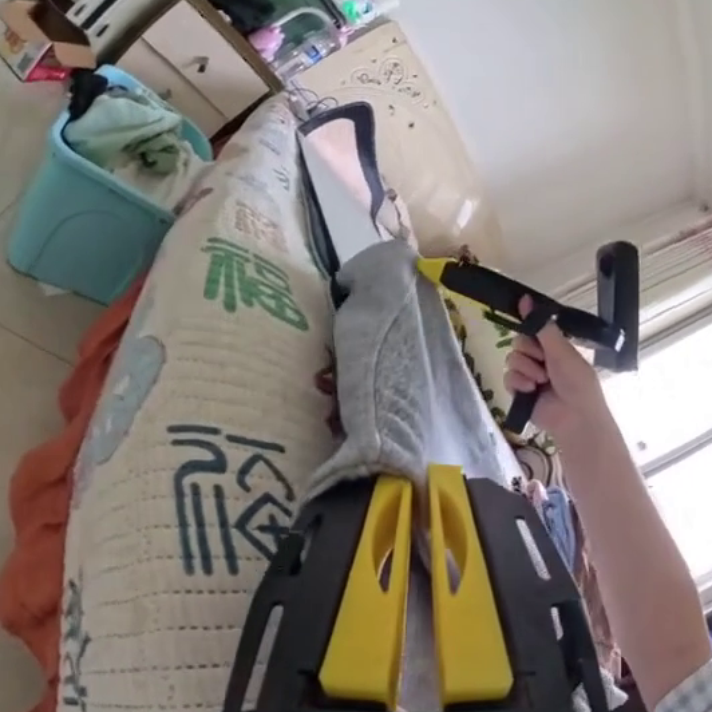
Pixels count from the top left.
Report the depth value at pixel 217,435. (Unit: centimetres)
17.9

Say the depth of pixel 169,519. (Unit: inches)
5.4

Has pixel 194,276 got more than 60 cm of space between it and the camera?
No

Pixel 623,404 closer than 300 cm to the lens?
Yes

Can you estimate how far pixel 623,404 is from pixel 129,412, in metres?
2.556

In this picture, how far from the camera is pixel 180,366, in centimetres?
20.5

